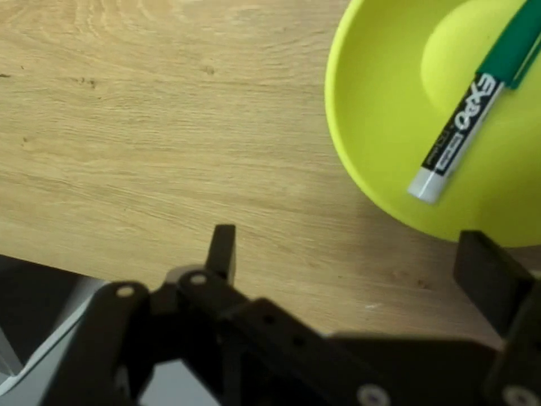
The green marker near [486, 93] sits 25.4 cm from the camera.
The point at [481, 29] sits 25.2 cm from the camera.
The point at [533, 224] sits 23.4 cm from the camera.
The point at [253, 313] sits 9.3 cm from the camera.
